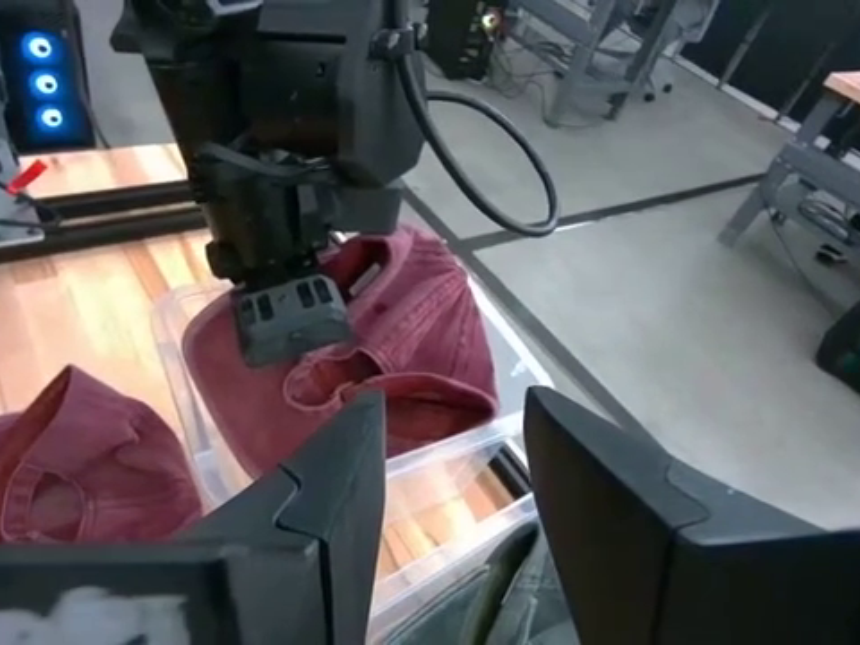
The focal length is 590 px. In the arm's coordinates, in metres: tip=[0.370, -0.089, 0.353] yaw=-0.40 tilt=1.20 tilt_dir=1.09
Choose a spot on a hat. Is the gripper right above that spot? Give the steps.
Hat: pixel (61, 473)
Going straight down, the gripper lands: below the picture
Gap right in the picture ≈ -0.209 m
Gap up in the picture ≈ 0.171 m
Picture right, in the arm's axes = (cos(yaw), sin(yaw)) = (cos(-0.40), sin(-0.40)) = (0.921, -0.389)
Picture up, in the arm's axes = (-sin(yaw), cos(yaw)) = (0.389, 0.921)
Move = gap right · picture right + gap up · picture up = -0.209 · (0.921, -0.389) + 0.171 · (0.389, 0.921) = (-0.126, 0.239) m
Goal = tip + move = (0.370, -0.089) + (-0.126, 0.239) = (0.244, 0.150) m
Distance to move = √((-0.126)² + 0.239²) = 0.270 m
Lined up (within 0.02 m)? 0.270 ≥ 0.02, so no
